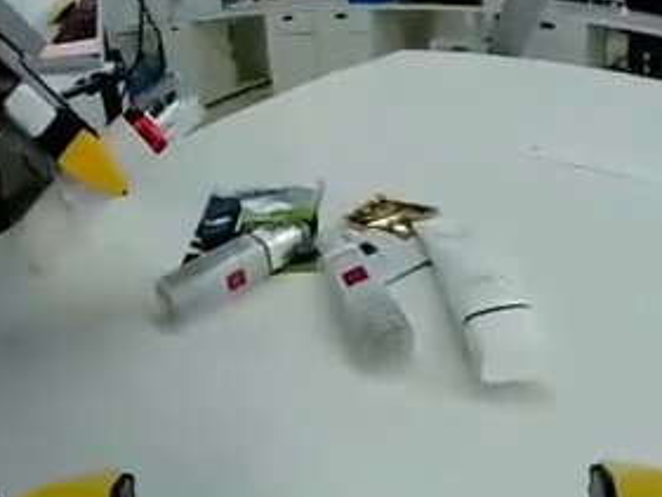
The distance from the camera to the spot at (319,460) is 23.5 cm.
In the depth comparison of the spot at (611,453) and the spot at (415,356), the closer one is the spot at (611,453).
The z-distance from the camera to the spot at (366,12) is 251.9 cm.
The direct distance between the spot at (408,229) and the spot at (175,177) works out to 31.5 cm.
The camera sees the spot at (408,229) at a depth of 41.6 cm.
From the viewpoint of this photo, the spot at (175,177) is 58.6 cm away.
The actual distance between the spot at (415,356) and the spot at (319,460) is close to 9.0 cm.
